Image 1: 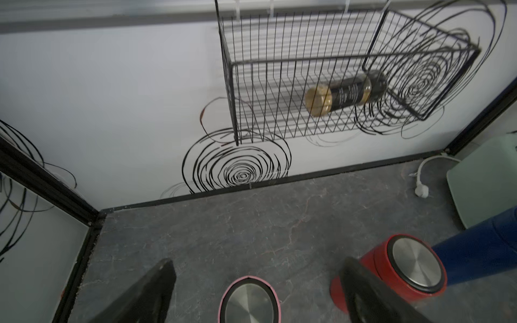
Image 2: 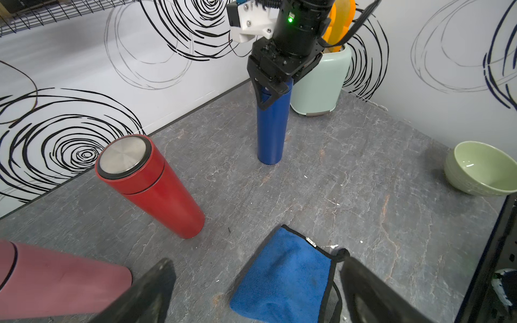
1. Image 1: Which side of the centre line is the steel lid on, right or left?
right
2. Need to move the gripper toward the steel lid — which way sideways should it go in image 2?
left
